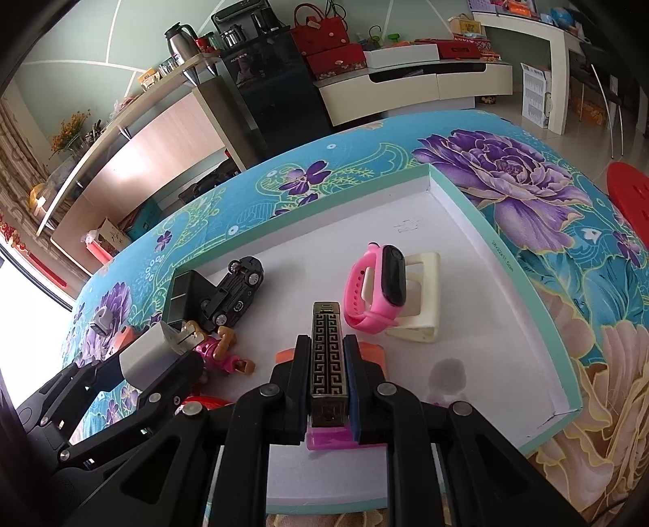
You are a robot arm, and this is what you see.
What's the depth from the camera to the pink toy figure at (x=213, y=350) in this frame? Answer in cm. roughly 17.3 cm
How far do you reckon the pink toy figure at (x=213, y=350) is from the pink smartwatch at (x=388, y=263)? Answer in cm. roughly 14.1 cm
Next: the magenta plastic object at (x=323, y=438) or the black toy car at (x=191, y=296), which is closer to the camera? the magenta plastic object
